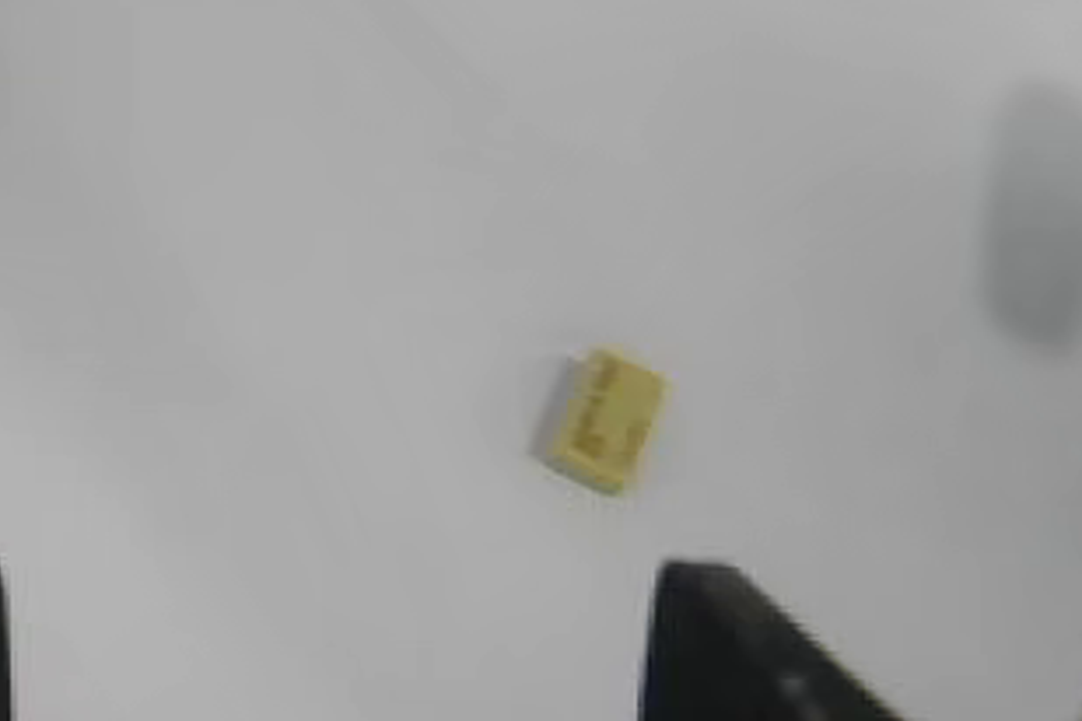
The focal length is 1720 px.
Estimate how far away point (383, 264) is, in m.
0.46
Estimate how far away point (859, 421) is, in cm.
45.8
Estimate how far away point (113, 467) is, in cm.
42.1
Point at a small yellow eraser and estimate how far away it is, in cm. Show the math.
Location: (604, 428)
Edges: (580, 482), (634, 361)
Apparent span = √((634 - 580)² + (482 - 361)²) = 133 px
Physical span ≈ 3.5 cm
Depth = focal length · physical span / apparent span = 1720 · 3.5 / 133 = 45.3 cm
